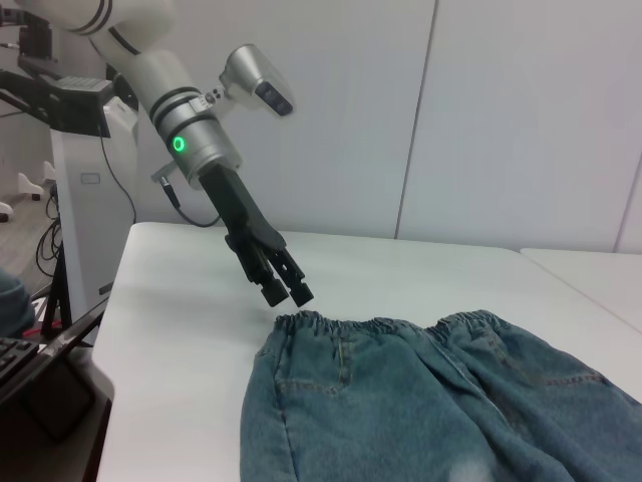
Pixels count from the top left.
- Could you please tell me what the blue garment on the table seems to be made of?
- It seems to be made of denim.
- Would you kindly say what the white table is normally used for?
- It is normally used as a flat surface for placing and working on things.
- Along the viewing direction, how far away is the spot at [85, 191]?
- 61.8 inches.
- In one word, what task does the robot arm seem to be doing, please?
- Folding
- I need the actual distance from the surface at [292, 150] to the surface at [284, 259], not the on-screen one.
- 13.7 inches.
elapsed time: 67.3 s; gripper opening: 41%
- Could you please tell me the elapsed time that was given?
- 67.3 seconds
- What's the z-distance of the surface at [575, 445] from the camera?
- 16.9 inches.
